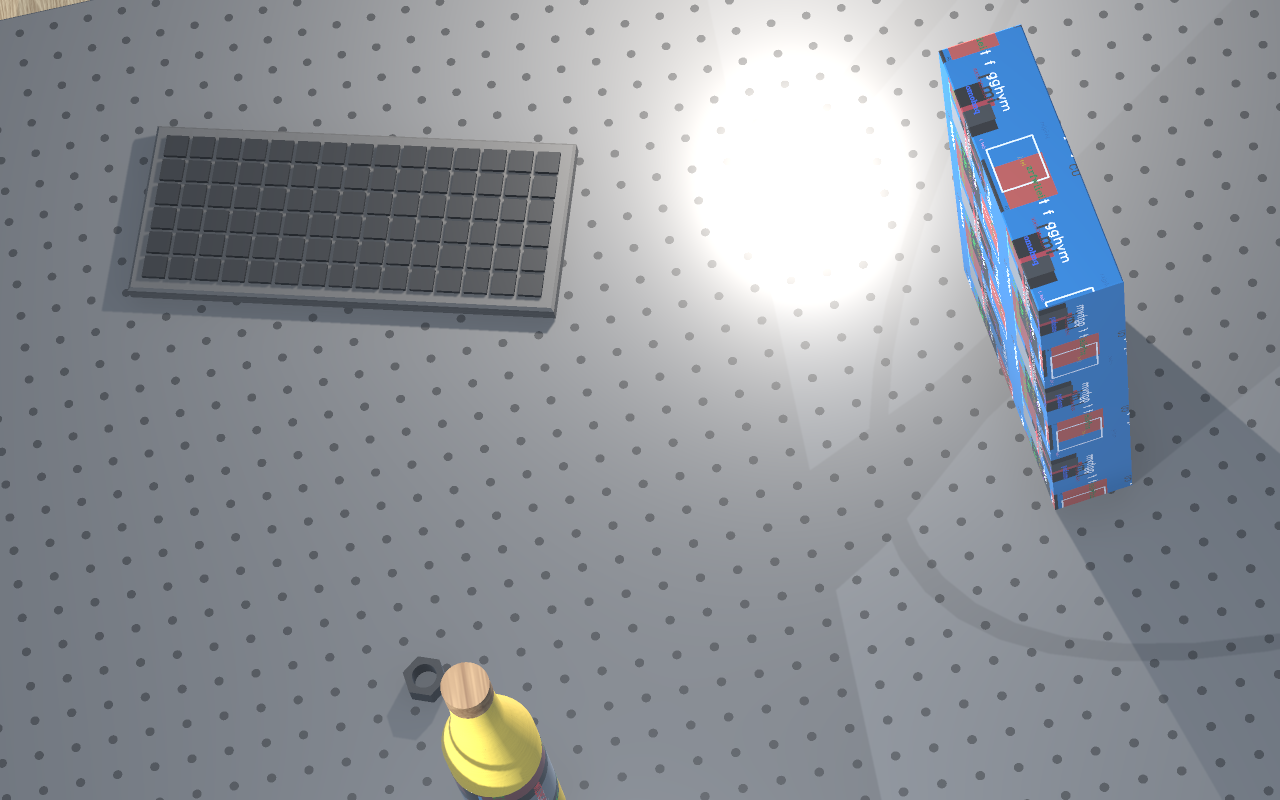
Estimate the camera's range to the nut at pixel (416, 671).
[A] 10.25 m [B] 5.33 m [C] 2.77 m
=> C
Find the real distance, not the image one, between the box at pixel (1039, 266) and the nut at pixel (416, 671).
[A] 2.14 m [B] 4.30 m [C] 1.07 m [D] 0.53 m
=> D
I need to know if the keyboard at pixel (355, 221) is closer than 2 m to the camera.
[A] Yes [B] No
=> B
